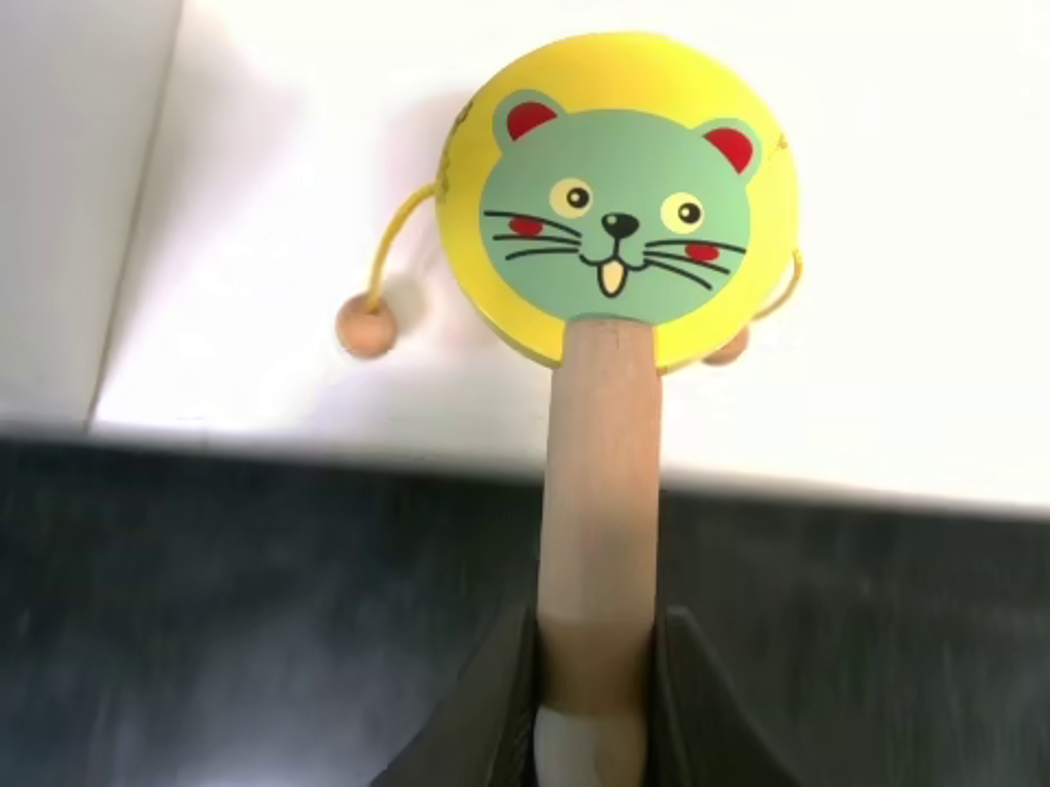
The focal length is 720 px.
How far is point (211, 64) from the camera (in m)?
0.144
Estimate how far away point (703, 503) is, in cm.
25.6
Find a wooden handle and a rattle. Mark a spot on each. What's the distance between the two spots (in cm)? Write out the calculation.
Wooden handle: at (604, 407), depth ≈ 9.9 cm
Rattle: at (613, 189), depth ≈ 10.8 cm
Offset in the image plane ≈ 3.3 cm
Depth offset = 10.8 - 9.9 = 0.9 cm
Distance = sqrt(offset in the image plane^2 + depth offset^2) = sqrt(3.3^2 + 0.9^2) = 3.4 cm
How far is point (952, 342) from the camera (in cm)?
17.9
